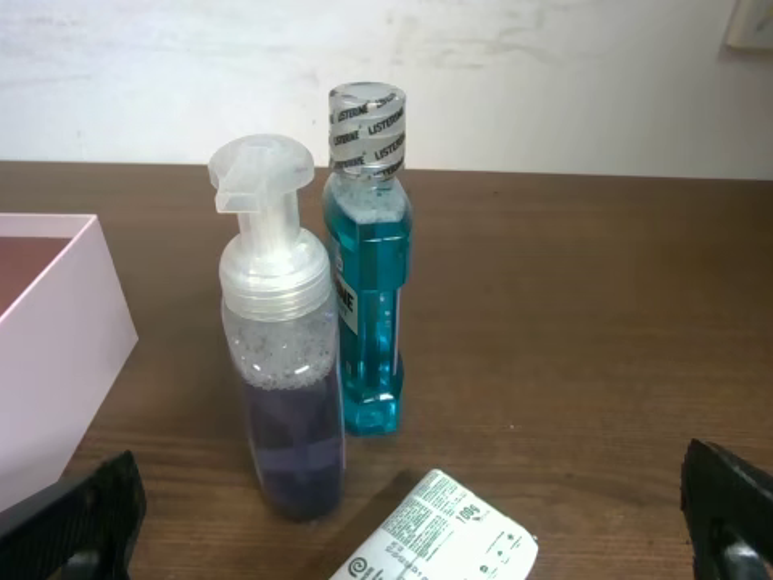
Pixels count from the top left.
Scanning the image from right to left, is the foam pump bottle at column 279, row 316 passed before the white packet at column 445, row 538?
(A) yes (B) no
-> B
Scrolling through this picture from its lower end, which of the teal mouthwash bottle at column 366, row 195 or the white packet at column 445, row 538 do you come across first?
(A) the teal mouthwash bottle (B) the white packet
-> B
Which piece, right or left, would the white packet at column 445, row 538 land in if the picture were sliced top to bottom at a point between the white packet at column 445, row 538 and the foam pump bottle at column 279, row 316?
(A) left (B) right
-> B
